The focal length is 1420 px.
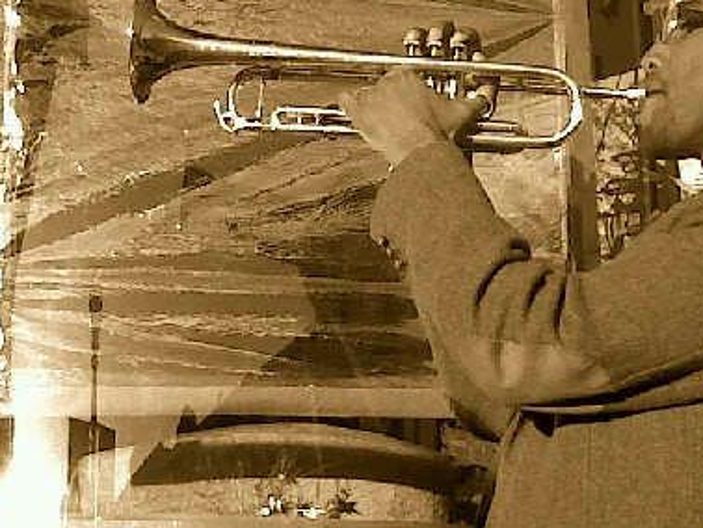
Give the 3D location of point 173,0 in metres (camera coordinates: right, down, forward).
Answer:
(-0.28, -0.41, 2.21)

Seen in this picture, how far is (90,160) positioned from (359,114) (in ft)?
2.50

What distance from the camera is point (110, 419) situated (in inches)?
84.0

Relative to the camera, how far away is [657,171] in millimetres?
2257

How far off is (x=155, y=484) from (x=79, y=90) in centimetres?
60

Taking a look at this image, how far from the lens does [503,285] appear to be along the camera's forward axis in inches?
50.0

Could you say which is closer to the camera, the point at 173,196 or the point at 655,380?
the point at 655,380

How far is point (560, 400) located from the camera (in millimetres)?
1285

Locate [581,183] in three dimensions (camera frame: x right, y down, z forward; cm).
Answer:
(37, -13, 229)

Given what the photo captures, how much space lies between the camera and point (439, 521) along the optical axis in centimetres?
214

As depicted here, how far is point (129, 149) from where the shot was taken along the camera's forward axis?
7.06 ft

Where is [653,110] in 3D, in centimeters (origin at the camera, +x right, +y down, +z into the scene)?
(33, -17, 153)

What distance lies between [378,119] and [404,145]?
57 mm

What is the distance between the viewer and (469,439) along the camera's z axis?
7.65ft

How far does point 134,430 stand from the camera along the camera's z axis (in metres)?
2.15

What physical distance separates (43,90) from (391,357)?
2.17ft

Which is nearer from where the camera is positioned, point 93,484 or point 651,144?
point 651,144

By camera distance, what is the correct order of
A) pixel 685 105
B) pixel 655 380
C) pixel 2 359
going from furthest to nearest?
pixel 2 359, pixel 685 105, pixel 655 380

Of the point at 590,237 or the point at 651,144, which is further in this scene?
the point at 590,237

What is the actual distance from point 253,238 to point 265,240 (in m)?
0.02

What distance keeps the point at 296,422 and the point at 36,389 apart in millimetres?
399

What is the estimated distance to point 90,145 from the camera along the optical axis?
2133 mm

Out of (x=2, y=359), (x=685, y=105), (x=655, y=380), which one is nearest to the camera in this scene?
(x=655, y=380)
